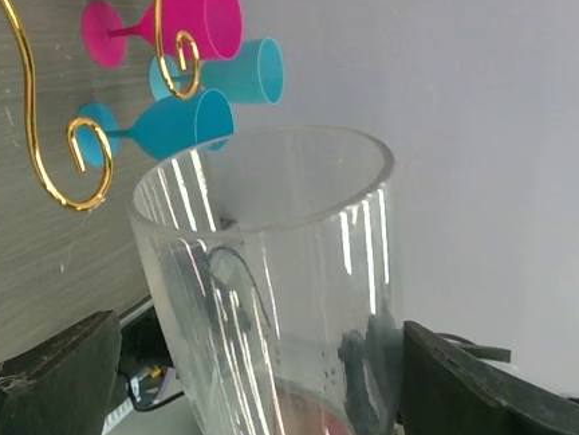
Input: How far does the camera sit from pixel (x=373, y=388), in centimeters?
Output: About 12.5 centimeters.
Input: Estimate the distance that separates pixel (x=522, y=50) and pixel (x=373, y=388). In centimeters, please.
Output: About 71.1 centimeters.
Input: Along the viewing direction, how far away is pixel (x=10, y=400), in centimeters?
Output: About 7.8 centimeters.
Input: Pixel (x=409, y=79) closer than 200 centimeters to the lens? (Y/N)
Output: Y.
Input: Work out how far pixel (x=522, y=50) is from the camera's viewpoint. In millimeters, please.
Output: About 722 millimeters.
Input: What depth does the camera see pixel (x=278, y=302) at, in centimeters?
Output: About 10.6 centimeters.
